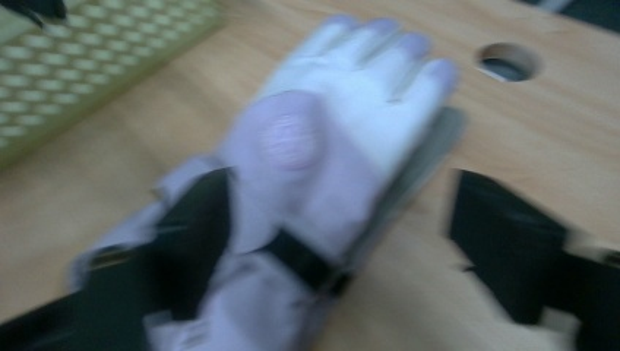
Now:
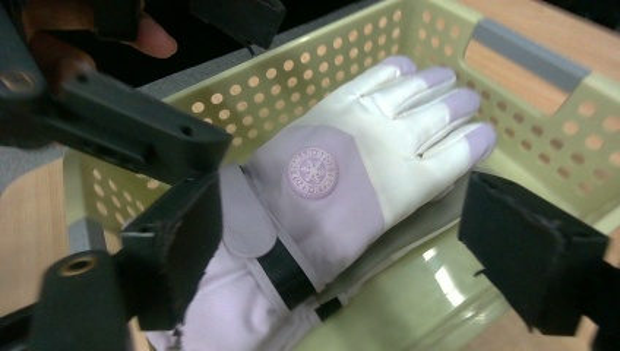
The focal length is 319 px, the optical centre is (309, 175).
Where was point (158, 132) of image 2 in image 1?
moved
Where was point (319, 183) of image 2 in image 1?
moved
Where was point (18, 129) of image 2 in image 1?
moved
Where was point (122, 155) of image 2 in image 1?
moved
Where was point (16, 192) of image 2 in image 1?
out of view
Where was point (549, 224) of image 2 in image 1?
on the gripper
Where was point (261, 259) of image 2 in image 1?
moved
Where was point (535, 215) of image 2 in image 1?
on the gripper
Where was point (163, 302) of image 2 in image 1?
on the gripper
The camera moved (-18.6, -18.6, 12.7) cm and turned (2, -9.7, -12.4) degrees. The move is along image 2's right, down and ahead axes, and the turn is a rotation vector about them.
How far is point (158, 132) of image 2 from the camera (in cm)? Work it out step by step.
Match in image 1: it moved, so can't triangulate
Depth by eye ≈ 7.2 cm
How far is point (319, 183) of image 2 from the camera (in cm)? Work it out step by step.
Match in image 1: it moved, so can't triangulate
Depth by eye ≈ 17.9 cm
